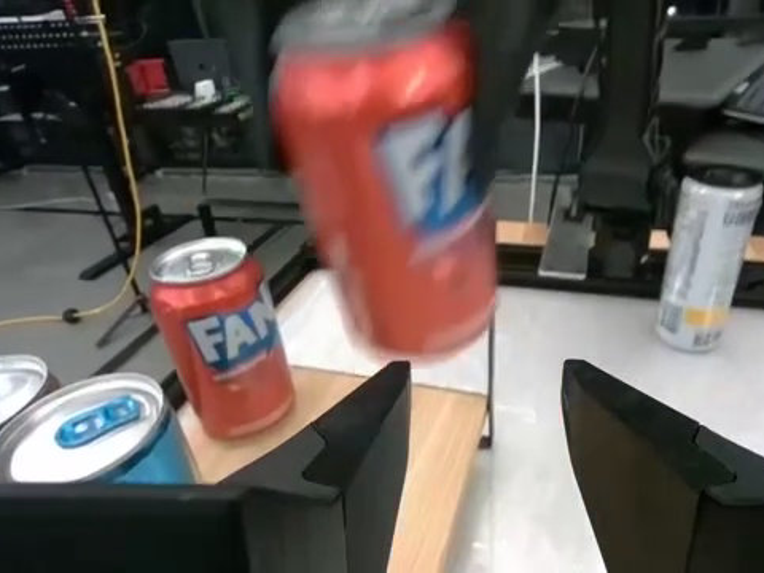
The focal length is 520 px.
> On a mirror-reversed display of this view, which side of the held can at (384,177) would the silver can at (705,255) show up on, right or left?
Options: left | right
left
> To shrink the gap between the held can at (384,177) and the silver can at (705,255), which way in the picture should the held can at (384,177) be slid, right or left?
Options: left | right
right
